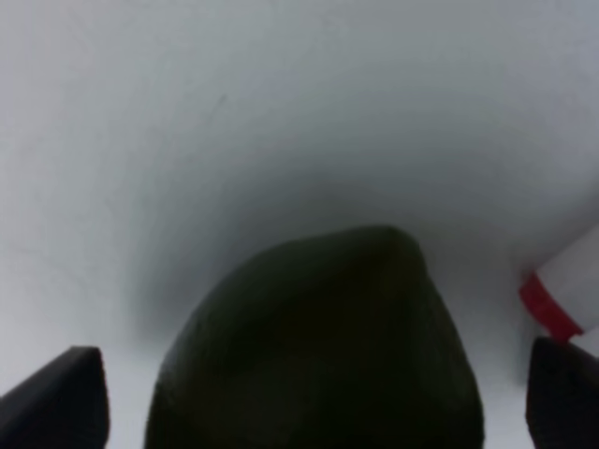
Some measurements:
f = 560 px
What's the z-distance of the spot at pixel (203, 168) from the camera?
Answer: Roughly 126 millimetres
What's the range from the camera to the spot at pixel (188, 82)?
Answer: Roughly 118 millimetres
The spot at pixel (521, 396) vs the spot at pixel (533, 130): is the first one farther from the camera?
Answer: Yes
